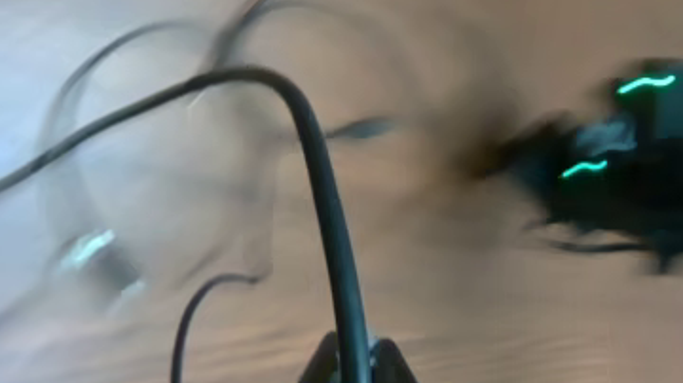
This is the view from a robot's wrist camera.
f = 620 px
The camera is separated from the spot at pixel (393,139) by 496mm.
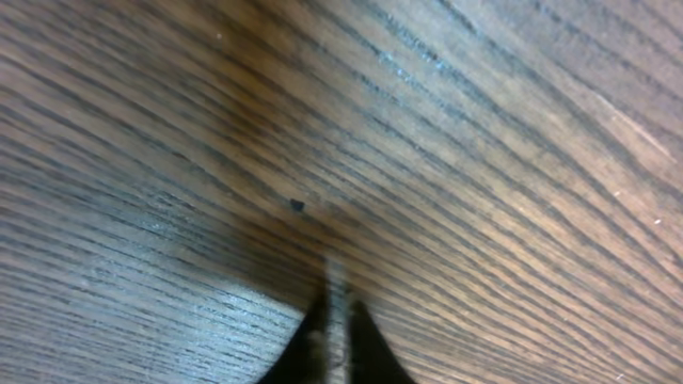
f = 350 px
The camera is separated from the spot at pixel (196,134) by 74mm.
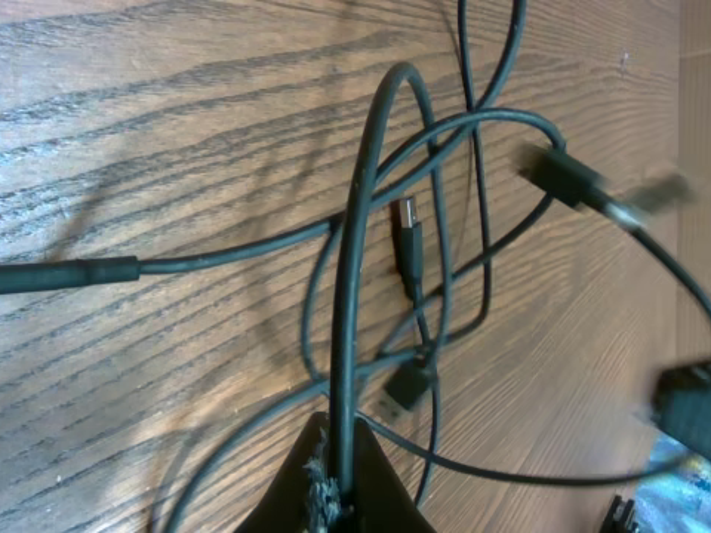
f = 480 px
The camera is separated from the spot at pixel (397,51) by 219mm.
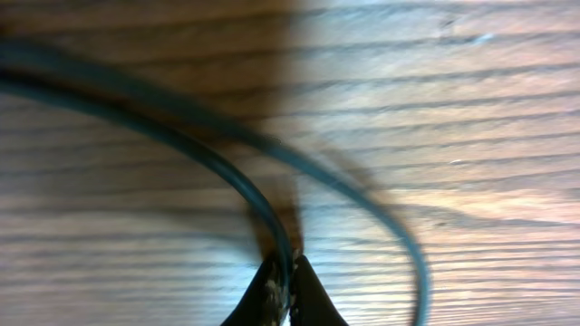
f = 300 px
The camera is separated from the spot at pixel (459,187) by 93mm.
